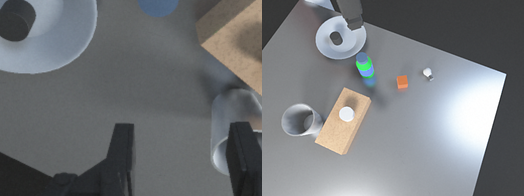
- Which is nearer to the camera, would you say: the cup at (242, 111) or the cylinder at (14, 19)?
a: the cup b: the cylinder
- b
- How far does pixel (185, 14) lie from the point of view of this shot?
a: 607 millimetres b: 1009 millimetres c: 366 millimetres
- c
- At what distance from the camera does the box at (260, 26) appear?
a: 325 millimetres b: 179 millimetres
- a
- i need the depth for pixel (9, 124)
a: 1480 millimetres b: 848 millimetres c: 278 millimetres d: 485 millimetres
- d
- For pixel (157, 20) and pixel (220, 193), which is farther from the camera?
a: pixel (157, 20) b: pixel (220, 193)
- b
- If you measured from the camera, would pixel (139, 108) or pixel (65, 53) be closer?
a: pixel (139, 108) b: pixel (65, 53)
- b
